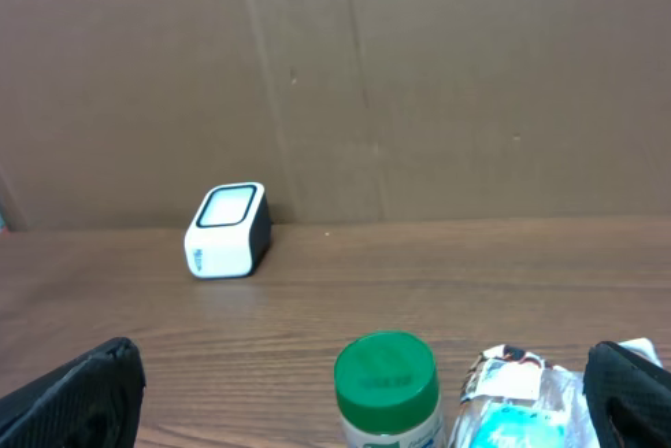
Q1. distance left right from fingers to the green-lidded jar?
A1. right by 0.7 centimeters

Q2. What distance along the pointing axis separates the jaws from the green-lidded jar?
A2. 11.5 centimeters

